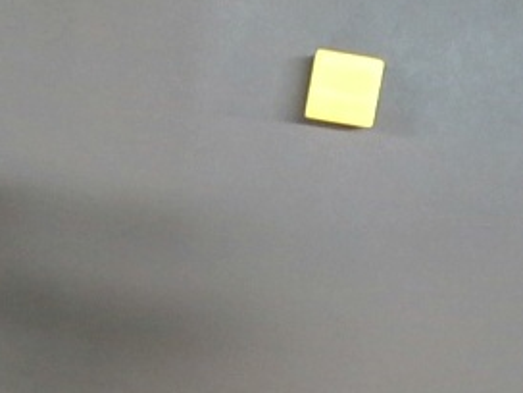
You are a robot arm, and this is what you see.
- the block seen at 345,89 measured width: 5.4 cm
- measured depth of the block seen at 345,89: 53.7 cm
